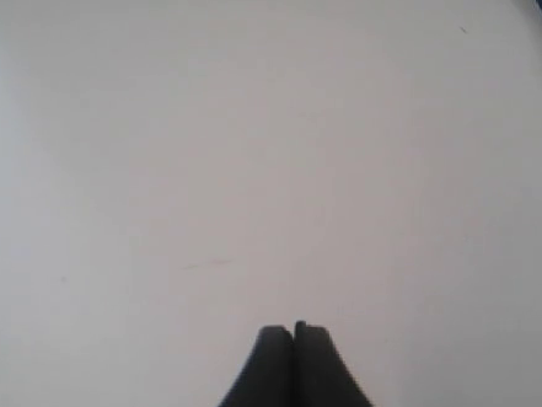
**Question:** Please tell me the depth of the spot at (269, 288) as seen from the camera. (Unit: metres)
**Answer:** 0.262 m from the camera.

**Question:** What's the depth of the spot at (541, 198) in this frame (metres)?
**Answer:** 0.281 m or so.

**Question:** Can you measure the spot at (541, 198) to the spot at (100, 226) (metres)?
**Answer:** Looks like 0.211 m.

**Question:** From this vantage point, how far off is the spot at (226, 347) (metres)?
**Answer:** Approximately 0.244 m.

